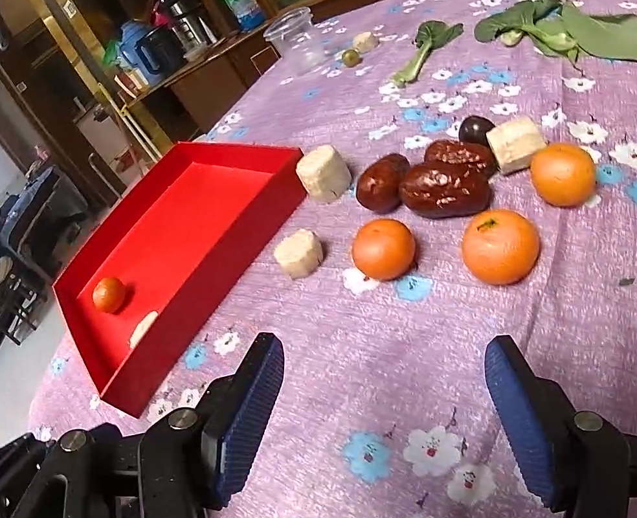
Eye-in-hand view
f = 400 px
Not the pixel distance, the real one: how far is point (54,337) from point (243,61)? Answer in cm.
238.2 cm

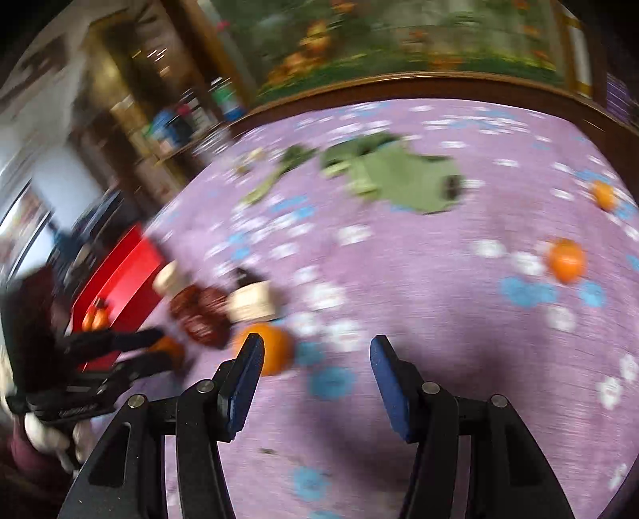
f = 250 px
Not the pixel distance, the real one: how far is point (173,304) from point (454,170)? Answer in cm.
32.4 cm

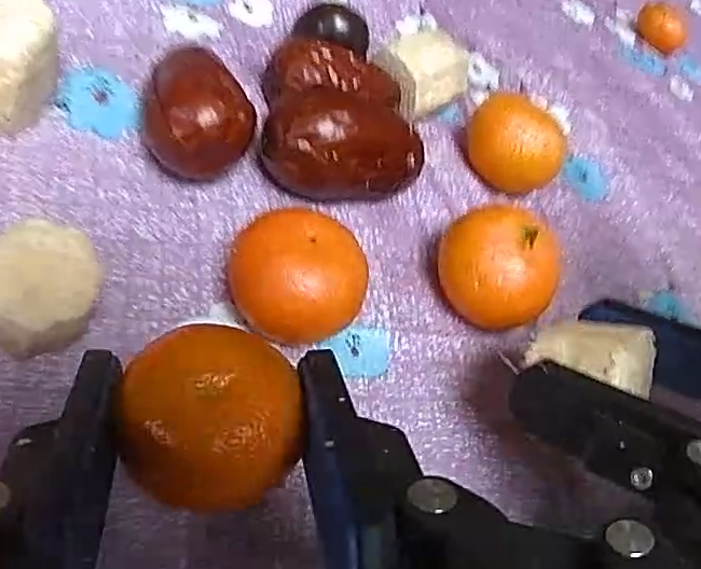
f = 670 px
Not the pixel distance, the real one: how far is point (640,156) from point (25,325)? Answer in cm.
27.2 cm

